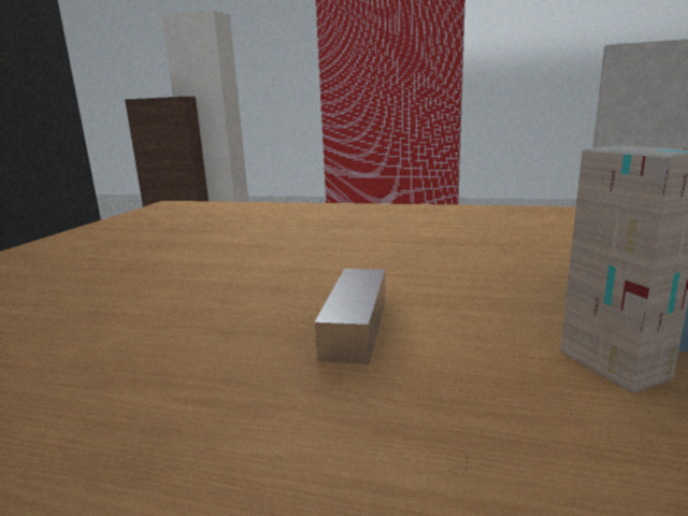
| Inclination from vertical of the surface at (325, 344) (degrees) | 0 |
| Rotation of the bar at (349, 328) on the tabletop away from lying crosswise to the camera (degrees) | 80 |
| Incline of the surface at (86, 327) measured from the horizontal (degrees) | 0 |
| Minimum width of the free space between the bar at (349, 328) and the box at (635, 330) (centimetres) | 9.3 |
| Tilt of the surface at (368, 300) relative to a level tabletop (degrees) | 1 |
